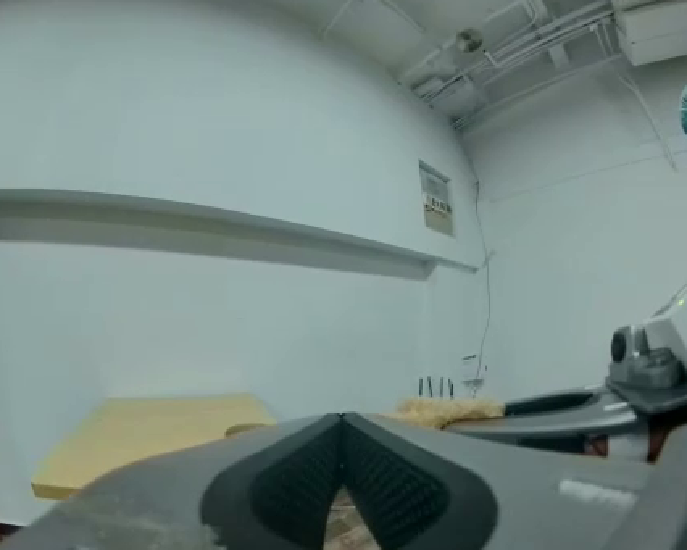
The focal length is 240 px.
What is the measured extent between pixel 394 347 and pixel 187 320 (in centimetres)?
112.9

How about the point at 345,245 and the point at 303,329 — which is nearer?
the point at 303,329

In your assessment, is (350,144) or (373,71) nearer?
(350,144)

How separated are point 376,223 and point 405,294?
20.85 inches

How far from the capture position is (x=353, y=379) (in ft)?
4.061

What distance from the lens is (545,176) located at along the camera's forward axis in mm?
1512

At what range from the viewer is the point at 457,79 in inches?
61.66

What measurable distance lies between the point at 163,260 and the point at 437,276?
157.4 centimetres

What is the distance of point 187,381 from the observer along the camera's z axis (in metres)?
0.791

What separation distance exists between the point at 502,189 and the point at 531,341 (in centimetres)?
123.1

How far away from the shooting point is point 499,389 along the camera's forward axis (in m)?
1.654

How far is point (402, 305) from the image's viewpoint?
4.965ft

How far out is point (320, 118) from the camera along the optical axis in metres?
1.140

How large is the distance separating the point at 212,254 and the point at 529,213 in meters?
2.135

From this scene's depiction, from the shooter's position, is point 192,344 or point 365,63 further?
point 365,63

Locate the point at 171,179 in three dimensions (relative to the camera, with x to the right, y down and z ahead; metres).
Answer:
(-0.607, -0.349, 0.729)

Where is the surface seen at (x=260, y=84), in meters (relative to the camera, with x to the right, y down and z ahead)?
(-0.382, -0.915, 0.966)

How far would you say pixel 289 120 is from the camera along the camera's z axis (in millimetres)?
1038

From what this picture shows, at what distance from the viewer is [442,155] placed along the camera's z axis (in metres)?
1.790

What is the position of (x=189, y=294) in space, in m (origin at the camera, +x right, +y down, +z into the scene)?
(-0.601, 0.071, 0.848)

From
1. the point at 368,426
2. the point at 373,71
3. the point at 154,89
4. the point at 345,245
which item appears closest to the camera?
the point at 368,426

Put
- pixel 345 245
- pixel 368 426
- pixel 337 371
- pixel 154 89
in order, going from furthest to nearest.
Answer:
pixel 345 245
pixel 337 371
pixel 154 89
pixel 368 426

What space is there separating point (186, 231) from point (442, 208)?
1.612 meters
